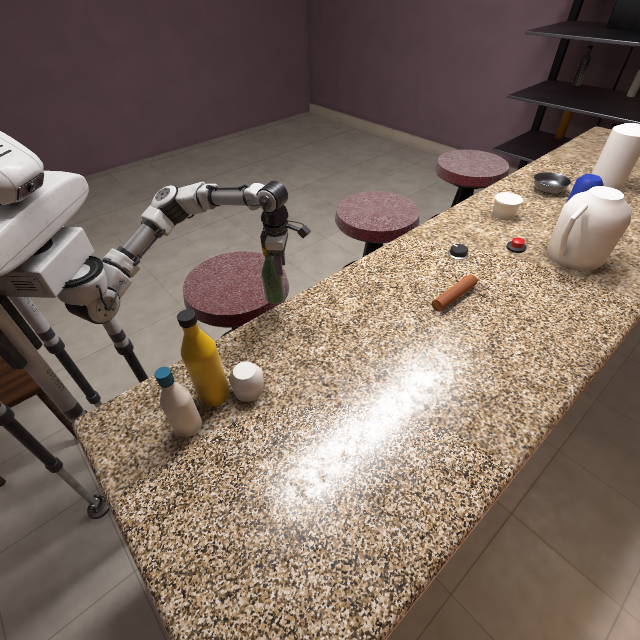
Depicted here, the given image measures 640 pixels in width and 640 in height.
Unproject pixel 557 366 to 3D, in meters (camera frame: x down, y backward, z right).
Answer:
(0.133, -1.107, 0.678)

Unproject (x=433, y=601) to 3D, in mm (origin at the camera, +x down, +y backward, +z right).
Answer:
(1085, -1496, 438)

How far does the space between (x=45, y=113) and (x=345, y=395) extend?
182.60 inches

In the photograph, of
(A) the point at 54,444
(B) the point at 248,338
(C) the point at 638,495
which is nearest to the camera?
(B) the point at 248,338

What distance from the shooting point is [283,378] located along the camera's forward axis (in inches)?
43.25

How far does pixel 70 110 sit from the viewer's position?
4.036 meters

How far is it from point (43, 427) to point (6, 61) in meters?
3.561

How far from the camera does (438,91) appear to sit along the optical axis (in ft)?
14.151

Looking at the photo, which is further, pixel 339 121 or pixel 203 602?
pixel 339 121

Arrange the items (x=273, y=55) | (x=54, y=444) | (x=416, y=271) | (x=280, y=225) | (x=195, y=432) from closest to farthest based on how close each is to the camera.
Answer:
(x=195, y=432) → (x=280, y=225) → (x=416, y=271) → (x=54, y=444) → (x=273, y=55)

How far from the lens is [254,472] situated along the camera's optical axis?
0.904 metres

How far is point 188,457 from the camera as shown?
93.4cm

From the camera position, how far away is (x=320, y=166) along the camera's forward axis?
4.471 metres

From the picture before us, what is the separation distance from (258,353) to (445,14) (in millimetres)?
4410

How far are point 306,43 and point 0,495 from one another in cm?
600.6

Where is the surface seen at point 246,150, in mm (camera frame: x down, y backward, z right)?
(-2132, -4878, -924)

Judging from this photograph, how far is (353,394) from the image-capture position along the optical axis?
105.4 centimetres

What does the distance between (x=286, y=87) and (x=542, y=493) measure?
575.2 centimetres

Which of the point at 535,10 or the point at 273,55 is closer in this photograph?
the point at 535,10

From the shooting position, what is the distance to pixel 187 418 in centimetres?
92.4

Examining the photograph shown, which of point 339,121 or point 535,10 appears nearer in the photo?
point 535,10

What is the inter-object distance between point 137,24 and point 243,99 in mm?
1456

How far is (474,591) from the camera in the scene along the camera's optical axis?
59.67 inches
